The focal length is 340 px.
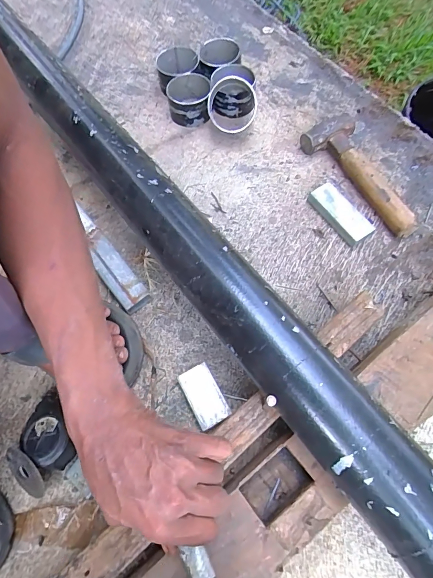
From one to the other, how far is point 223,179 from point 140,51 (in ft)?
1.174

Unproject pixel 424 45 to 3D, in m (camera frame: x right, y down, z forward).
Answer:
(0.725, -0.849, 1.178)

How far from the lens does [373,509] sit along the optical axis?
252 millimetres

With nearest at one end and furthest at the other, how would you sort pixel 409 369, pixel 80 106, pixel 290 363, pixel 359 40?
1. pixel 290 363
2. pixel 409 369
3. pixel 80 106
4. pixel 359 40

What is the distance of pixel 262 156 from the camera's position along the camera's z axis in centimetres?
54.0

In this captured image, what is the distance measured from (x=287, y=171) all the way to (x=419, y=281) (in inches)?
9.75

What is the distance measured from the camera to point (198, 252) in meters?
0.344

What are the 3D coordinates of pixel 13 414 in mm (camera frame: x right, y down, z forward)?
(-243, 150, 405)

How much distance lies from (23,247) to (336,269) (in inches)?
14.55

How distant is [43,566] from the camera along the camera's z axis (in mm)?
343

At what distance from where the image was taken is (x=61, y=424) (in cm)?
36.0

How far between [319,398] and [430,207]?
368mm

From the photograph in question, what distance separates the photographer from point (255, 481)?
0.349 m

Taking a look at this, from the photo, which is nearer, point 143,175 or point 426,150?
point 143,175

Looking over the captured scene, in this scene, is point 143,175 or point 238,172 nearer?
point 143,175

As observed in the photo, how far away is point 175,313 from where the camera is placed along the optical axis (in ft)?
1.466

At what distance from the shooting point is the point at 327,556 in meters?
0.337

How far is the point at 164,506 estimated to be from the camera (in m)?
0.239

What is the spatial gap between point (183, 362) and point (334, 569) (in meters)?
0.258

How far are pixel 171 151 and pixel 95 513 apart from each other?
0.506 metres

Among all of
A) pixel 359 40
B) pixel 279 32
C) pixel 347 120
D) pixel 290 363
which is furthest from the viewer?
pixel 359 40

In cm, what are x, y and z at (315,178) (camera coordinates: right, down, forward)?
(15.1, -16.9, 51.7)

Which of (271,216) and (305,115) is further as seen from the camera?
(305,115)
